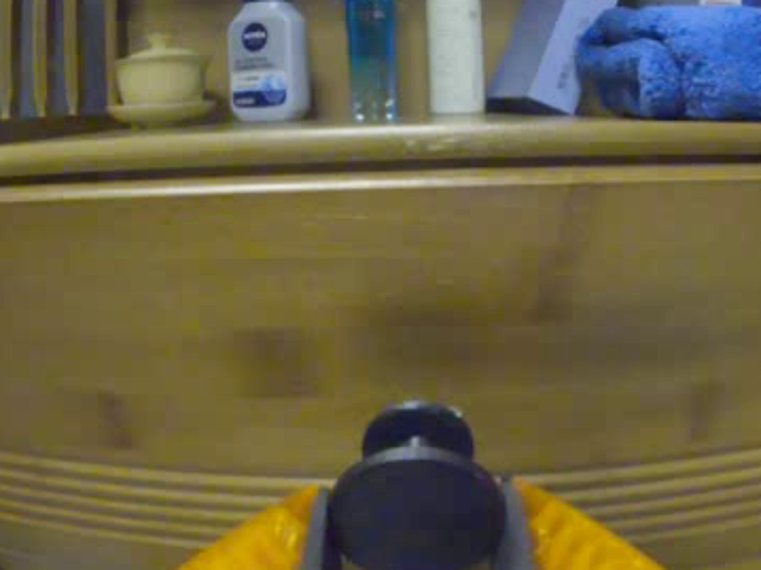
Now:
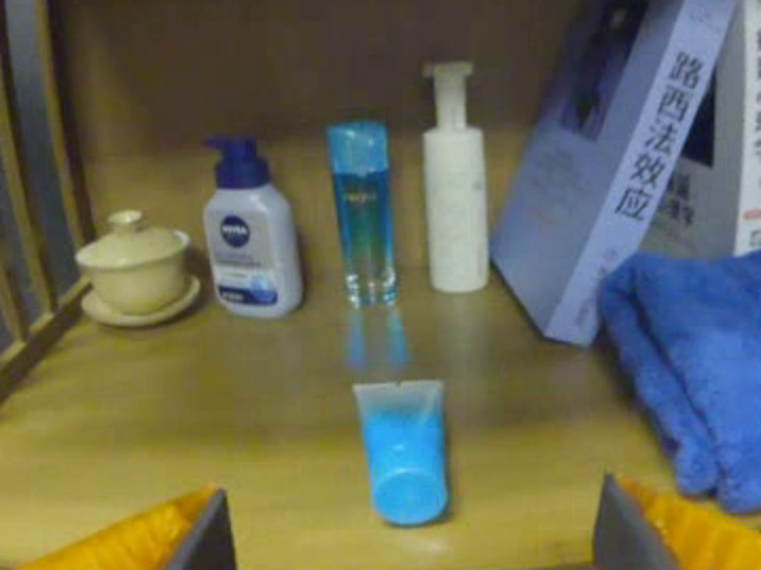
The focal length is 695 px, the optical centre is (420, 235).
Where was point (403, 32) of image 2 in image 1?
out of view
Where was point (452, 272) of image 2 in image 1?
[449, 94]
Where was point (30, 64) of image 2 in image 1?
out of view
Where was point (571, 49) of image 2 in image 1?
out of view
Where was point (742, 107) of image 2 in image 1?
out of view
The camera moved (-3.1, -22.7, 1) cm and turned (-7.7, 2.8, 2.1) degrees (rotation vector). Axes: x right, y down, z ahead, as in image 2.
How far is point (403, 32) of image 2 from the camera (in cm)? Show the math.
Match in image 1: out of view, so can't triangulate
Estimated depth ≈ 50.3 cm
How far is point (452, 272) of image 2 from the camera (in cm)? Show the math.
Match in image 1: (449, 94)
Lens distortion: too large to triangulate
Estimated depth ≈ 50.9 cm
